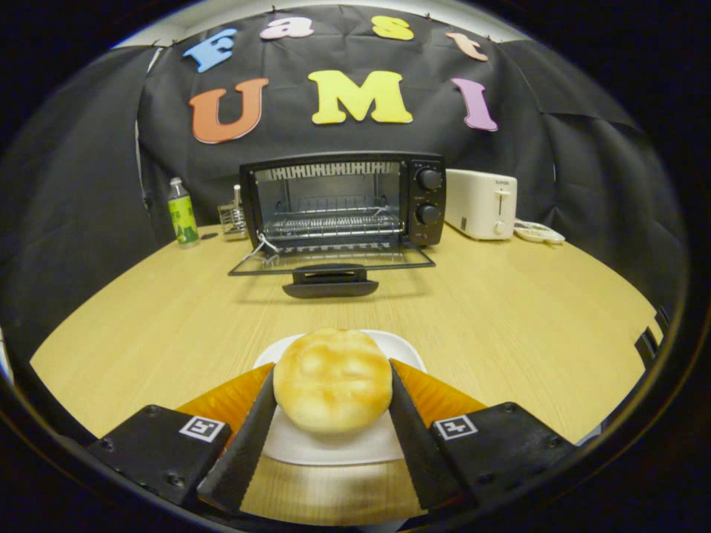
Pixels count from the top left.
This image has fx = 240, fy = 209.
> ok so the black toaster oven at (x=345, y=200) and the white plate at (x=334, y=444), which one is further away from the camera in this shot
The black toaster oven
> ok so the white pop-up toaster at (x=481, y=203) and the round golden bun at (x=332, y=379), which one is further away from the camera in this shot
The white pop-up toaster
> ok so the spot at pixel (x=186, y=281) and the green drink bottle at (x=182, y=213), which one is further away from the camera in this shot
The green drink bottle at (x=182, y=213)
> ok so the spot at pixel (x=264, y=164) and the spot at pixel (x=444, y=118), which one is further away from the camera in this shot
The spot at pixel (x=444, y=118)
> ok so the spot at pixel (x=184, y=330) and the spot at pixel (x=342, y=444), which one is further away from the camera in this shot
The spot at pixel (x=184, y=330)
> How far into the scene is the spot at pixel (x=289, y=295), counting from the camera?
11.3 inches
